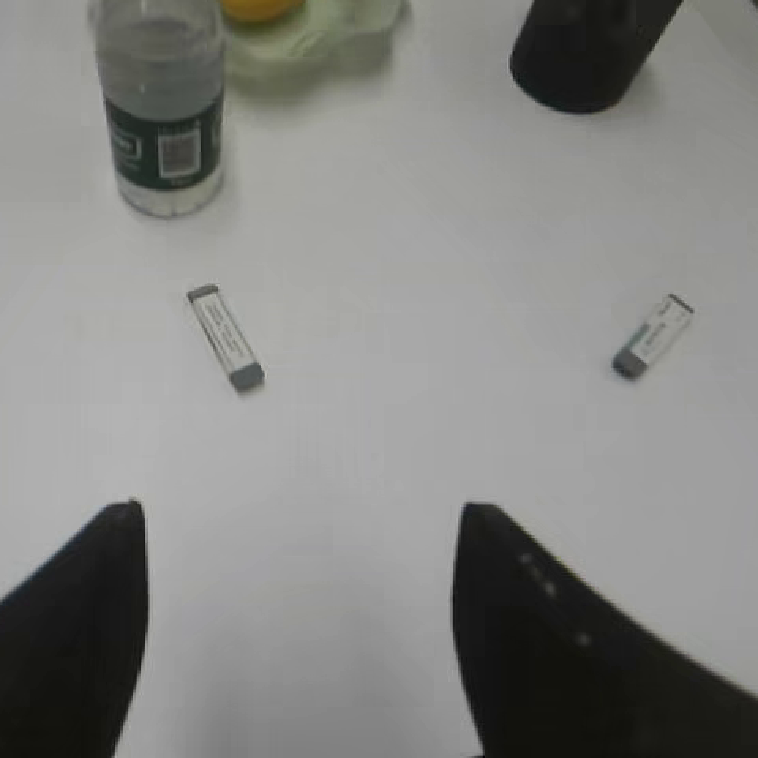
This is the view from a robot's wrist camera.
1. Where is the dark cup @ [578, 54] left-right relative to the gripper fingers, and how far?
Roughly 16.8 cm to the right for the dark cup @ [578, 54].
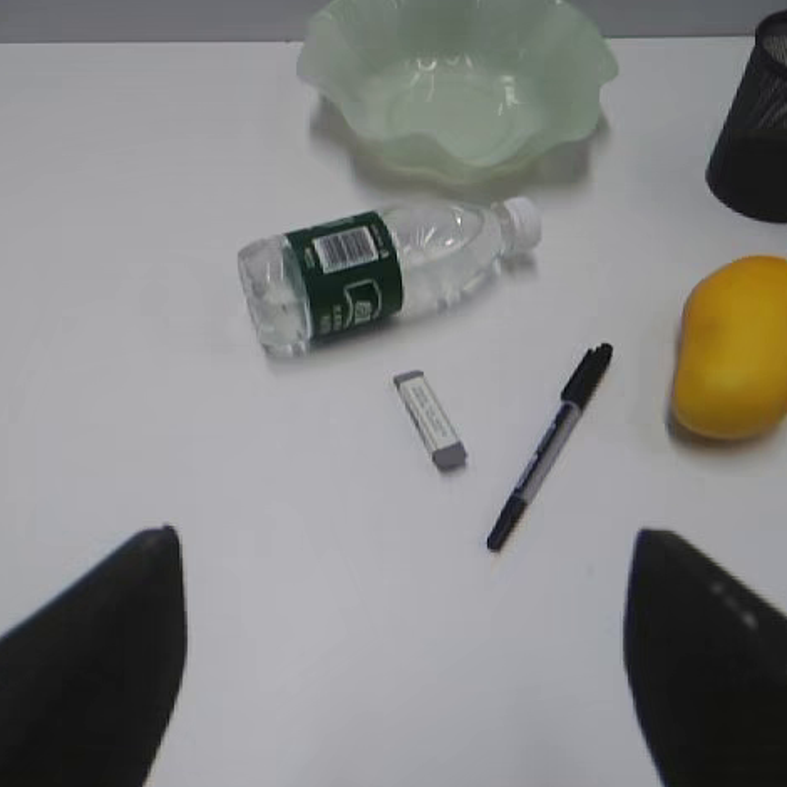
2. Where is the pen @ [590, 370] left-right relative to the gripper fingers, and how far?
Roughly 10.7 cm to the right for the pen @ [590, 370].
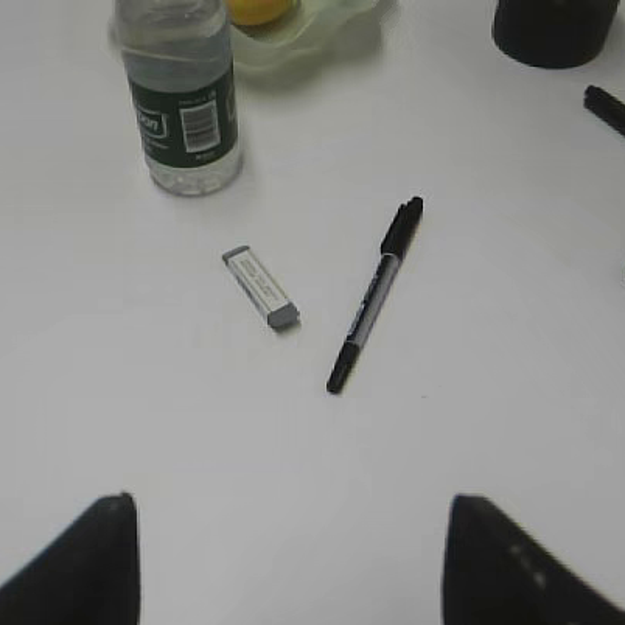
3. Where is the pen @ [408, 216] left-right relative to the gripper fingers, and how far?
Roughly 7.4 cm to the right for the pen @ [408, 216].
